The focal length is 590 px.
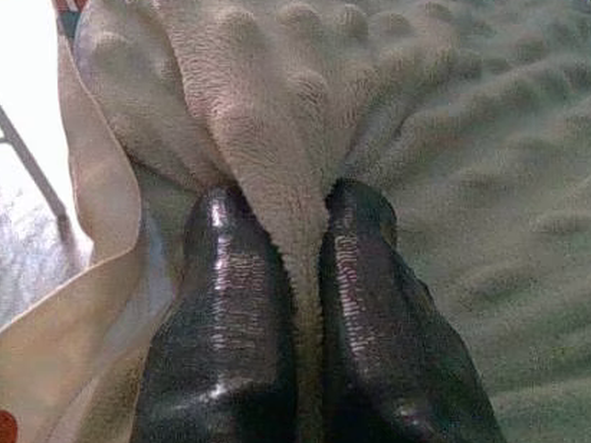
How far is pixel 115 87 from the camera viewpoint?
0.352ft

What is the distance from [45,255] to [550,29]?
2.776 feet

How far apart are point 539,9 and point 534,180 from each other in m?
0.074

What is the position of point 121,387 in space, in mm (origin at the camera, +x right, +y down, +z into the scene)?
(-26, 25, 87)

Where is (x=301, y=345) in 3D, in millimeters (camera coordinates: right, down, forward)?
(1, 15, 70)

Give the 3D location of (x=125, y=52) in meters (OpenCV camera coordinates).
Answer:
(-0.033, -0.033, 0.110)

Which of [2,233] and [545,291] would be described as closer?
[545,291]

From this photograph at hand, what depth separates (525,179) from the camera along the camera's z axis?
0.116 meters

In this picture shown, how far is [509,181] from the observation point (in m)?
0.115

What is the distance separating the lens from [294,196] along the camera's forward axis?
80mm

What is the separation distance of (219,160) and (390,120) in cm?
3.8

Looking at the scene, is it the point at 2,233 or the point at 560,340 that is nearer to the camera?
the point at 560,340

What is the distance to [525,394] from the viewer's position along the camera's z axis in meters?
0.085

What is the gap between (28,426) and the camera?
8.9cm

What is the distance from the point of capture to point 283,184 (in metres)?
0.081

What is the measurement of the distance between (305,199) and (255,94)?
0.022 metres

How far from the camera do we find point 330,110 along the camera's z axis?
101mm

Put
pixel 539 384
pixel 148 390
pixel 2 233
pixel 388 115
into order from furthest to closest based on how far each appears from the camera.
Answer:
pixel 2 233 → pixel 388 115 → pixel 539 384 → pixel 148 390

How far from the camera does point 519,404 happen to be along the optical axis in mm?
84

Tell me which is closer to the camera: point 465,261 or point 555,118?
point 465,261

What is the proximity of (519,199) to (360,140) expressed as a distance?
0.032 m

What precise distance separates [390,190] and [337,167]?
0.017m

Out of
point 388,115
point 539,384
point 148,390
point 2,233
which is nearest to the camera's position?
point 148,390
